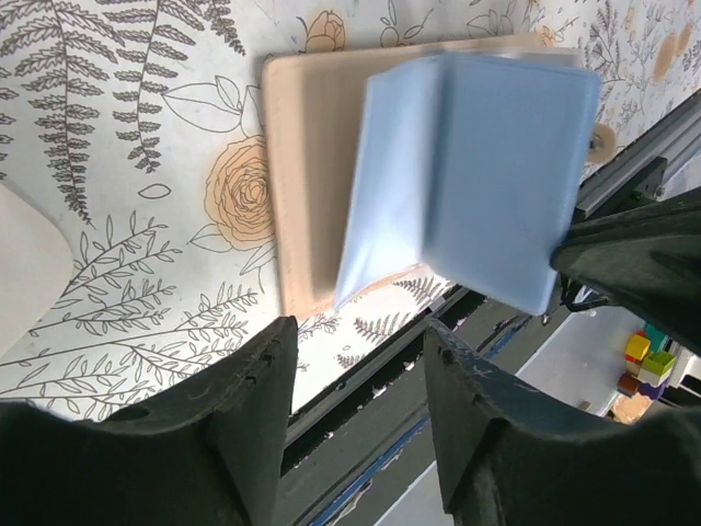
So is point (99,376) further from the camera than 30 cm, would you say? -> no
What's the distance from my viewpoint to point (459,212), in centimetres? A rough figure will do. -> 20 cm
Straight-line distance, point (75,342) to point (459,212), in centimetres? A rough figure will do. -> 15 cm
